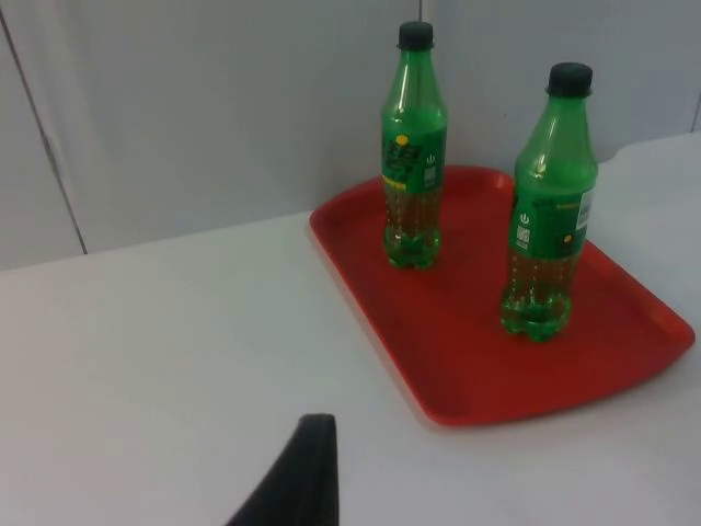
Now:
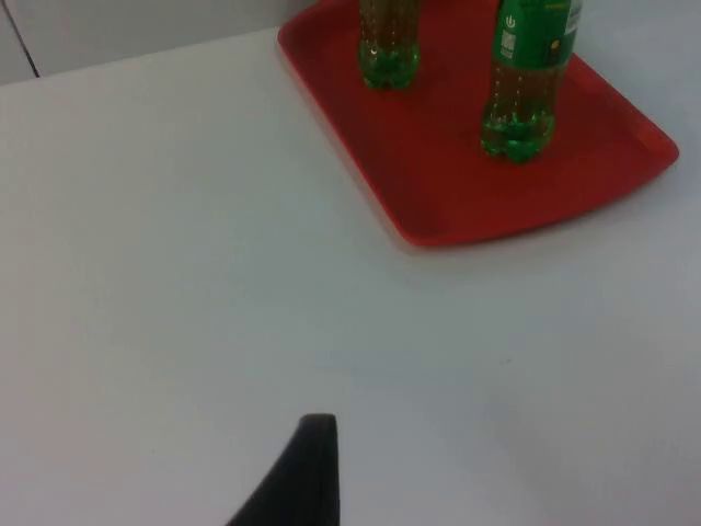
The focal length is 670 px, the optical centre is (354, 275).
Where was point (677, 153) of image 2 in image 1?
[693, 337]
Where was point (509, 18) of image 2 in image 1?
[523, 215]
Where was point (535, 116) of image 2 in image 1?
[552, 299]
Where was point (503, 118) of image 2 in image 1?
[521, 301]
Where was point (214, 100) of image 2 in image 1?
[248, 276]
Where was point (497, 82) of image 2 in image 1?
[515, 268]
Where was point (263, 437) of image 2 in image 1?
out of view
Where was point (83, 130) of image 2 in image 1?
[125, 304]
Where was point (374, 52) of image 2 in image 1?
[398, 236]
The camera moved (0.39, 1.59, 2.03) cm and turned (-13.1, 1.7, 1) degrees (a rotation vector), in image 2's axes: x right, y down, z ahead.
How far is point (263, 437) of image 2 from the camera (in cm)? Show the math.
Same point in image 1: out of view, so can't triangulate
Estimated depth ≈ 41.9 cm
